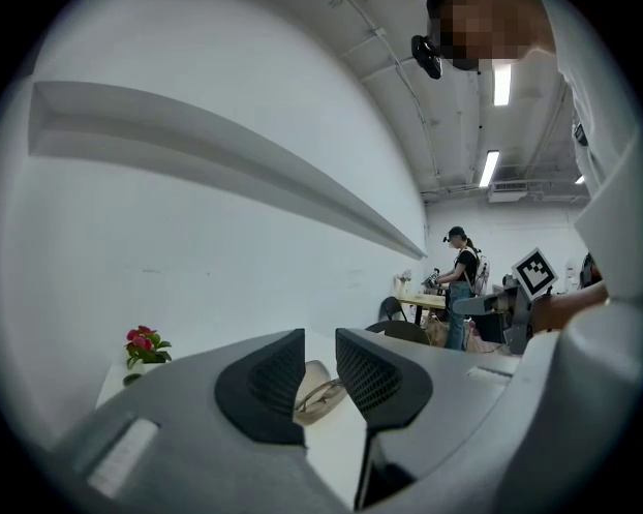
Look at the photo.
From this vantage point, how far off is the surface at (221, 142), in cm? Format: JSON -> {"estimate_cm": 40.5}
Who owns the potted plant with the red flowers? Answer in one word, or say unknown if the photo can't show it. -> Unknown
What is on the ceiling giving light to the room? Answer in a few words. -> Long white light fixtures
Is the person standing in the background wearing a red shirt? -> No, it's black.
Which is closest to the camera between the surface at (439, 187) and the spot at (322, 394)? Format: JSON -> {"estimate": "spot at (322, 394)"}
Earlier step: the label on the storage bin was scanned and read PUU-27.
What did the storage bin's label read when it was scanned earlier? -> The storage bin's label read PUU-27.
